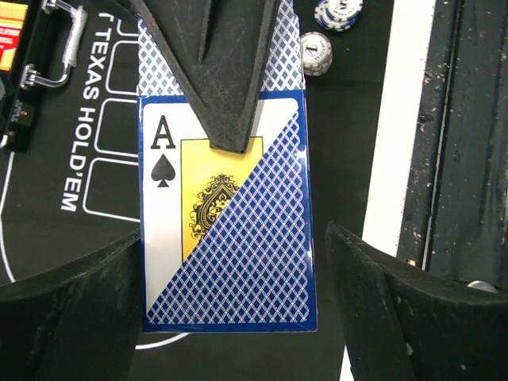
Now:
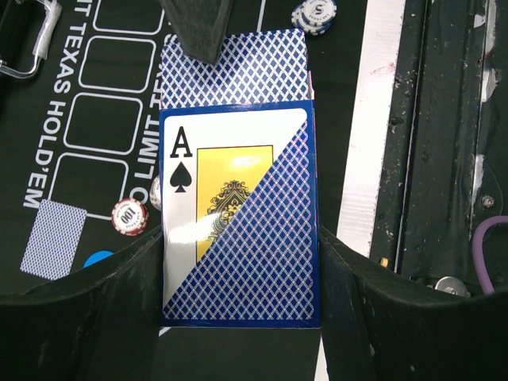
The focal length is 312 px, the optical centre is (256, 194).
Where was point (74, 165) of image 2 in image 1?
[105, 170]
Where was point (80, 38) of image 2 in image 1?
[106, 44]
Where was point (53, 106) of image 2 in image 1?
[84, 113]
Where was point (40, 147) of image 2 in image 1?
[74, 152]
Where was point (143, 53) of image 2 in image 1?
hidden
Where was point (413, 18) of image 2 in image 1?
[446, 6]
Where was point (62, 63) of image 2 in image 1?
[90, 69]
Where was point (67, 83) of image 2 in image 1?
[95, 90]
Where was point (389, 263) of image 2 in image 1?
[416, 265]
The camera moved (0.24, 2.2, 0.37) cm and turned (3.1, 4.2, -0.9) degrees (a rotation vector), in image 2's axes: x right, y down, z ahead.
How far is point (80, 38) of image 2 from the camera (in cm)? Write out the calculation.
Match in image 1: (106, 44)
Lens distortion: small
With the camera's turn undone = (106, 44) rotated by (-3.1, -4.2, 0.9) degrees = (83, 56)
Shift in y = 56 - 38 = 18 px
Pixels from centre = 56 - 194 = -138 px
Depth = (focal length * move down - pixels from centre * move ahead) / shift = (312 * 2.2 - (-138) * 0.37) / 18 = (686.4 - (-51.06)) / 18 = 737.46 / 18 = 41.0 cm
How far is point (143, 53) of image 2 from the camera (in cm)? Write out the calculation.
Match in image 1: hidden, so can't triangulate
Depth ~ 38.7 cm
